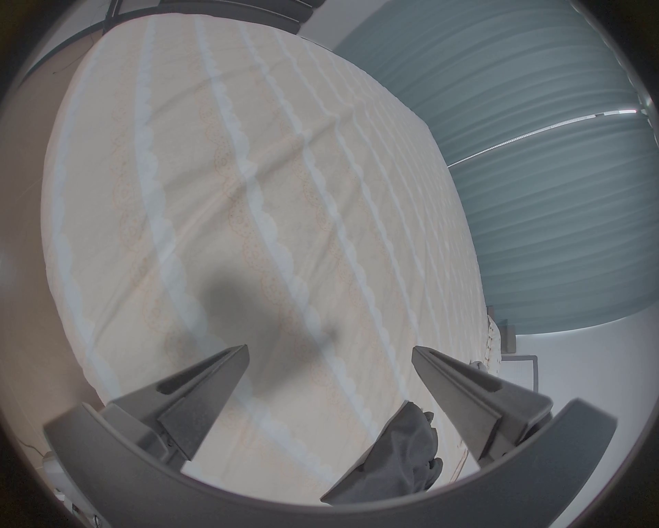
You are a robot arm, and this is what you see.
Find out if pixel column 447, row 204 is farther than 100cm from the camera No.
